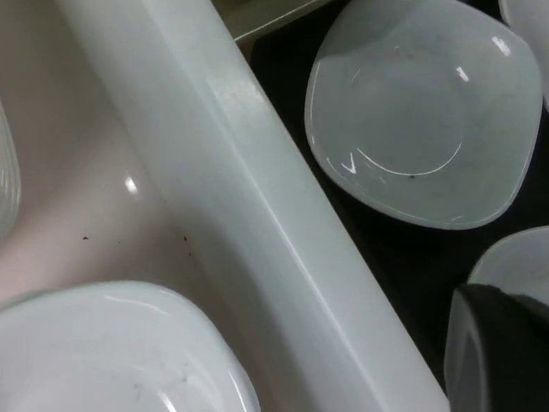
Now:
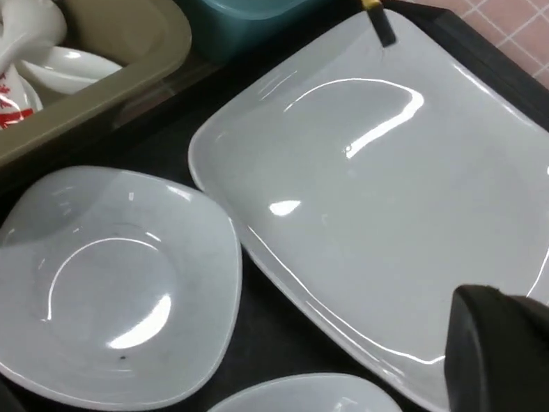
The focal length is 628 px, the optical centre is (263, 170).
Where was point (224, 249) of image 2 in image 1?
[527, 91]
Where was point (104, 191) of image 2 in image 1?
[413, 12]
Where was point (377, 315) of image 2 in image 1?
out of view
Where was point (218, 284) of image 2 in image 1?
[514, 126]
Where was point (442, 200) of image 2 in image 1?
out of view
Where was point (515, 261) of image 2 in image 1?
out of view
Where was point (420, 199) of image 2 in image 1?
out of view
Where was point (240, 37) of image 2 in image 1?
out of view
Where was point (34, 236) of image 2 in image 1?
[348, 49]
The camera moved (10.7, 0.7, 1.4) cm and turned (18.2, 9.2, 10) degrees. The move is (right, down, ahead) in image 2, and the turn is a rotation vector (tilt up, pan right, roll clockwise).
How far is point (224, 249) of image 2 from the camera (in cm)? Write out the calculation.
Same point in image 1: (527, 91)
Lens distortion: small
Without the rotation = (527, 91) rotated by (-18.2, -9.2, -10) degrees = (415, 256)
Parallax in x = 415 − 224 = 191 px
Pixels from centre = 415 − 263 = 152 px
Depth = (focal length × move right − pixels from centre × move ahead) / parallax = (628 × 10.7 − 152 × 1.4) / 191 = (6719.6 − 212.8) / 191 = 6506.8 / 191 = 34.1 cm
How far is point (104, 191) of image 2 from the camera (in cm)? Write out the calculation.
Same point in image 1: (413, 12)
Lens distortion: small
Without the rotation = (413, 12) rotated by (-18.2, -9.2, -10) degrees = (295, 202)
Parallax in x = 295 − 104 = 191 px
Pixels from centre = 295 − 263 = 32 px
Depth = (focal length × move right − pixels from centre × move ahead) / parallax = (628 × 10.7 − 32 × 1.4) / 191 = (6719.6 − 44.8) / 191 = 6674.8 / 191 = 34.9 cm
